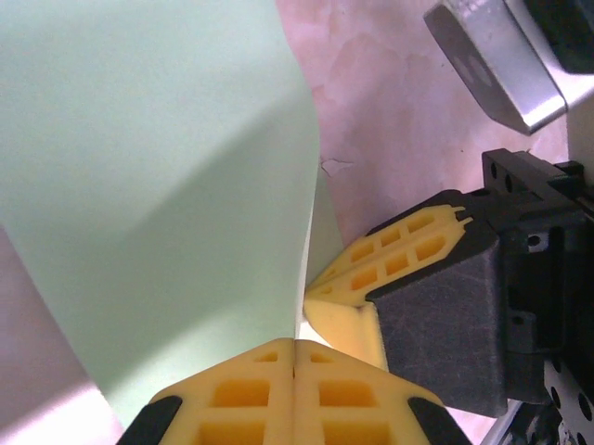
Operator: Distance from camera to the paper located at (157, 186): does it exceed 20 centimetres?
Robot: no
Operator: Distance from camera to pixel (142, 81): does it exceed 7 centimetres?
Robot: yes
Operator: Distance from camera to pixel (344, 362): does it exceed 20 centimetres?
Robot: no
